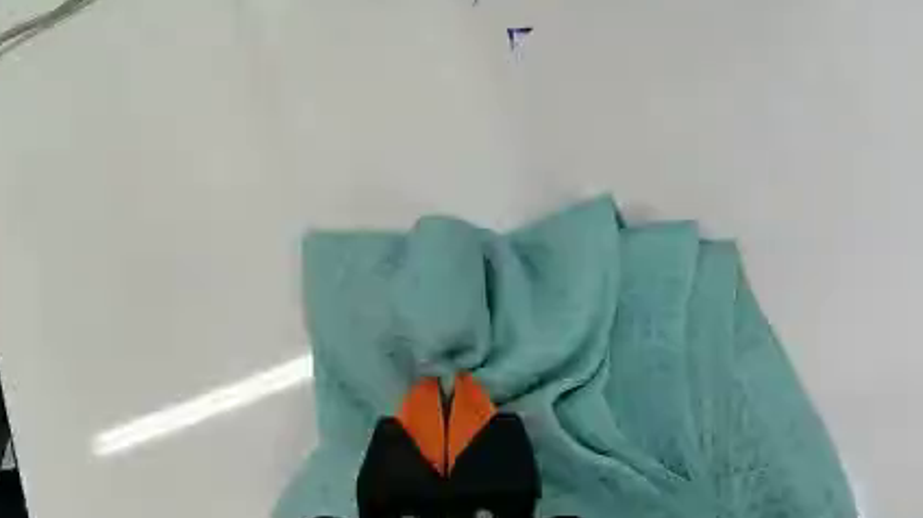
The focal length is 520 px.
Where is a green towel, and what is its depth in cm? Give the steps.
Position in the image: (625, 338)
Endpoints: (308, 316), (851, 498)
Apparent size = sqrt((851 - 308)^2 + (498 - 316)^2) = 573 px
Actual size: about 22.3 cm
Distance from the camera = focal length * actual size / apparent size = 520 * 22.3 / 573 = 20.2 cm
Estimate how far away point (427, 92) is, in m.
0.26
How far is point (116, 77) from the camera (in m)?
0.28
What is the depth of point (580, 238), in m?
0.21
